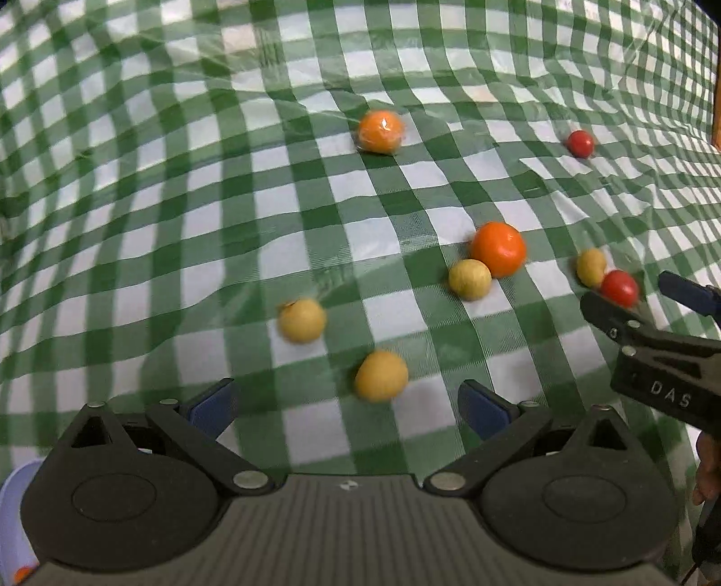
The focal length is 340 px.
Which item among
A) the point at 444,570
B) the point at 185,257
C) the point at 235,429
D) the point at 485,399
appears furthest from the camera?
the point at 185,257

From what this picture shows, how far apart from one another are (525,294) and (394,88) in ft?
0.814

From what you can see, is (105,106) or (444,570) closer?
(444,570)

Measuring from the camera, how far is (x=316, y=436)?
0.551 ft

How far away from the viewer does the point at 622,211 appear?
23.5 cm

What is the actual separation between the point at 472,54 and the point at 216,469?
0.442m

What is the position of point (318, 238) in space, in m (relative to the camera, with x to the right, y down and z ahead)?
(-0.023, -0.043, 0.225)

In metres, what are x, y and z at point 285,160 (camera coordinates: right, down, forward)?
(-0.058, -0.122, 0.269)

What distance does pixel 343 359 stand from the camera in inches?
7.40

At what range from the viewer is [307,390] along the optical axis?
0.593 ft

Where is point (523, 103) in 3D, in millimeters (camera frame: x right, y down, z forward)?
(194, -226, 297)

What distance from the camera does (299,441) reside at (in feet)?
0.548

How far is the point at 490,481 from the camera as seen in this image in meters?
0.057

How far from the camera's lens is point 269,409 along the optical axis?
17.6 centimetres

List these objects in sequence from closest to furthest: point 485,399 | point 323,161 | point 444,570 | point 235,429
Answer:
point 444,570 → point 485,399 → point 235,429 → point 323,161

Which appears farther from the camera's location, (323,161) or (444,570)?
(323,161)

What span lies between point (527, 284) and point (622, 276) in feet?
0.276

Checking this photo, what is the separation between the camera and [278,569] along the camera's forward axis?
0.037 m

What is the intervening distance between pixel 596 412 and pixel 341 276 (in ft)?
0.538

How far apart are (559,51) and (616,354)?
405 millimetres

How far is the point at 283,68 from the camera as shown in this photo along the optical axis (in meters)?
0.282

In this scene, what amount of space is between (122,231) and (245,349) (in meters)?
0.171

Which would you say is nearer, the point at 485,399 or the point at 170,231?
the point at 485,399
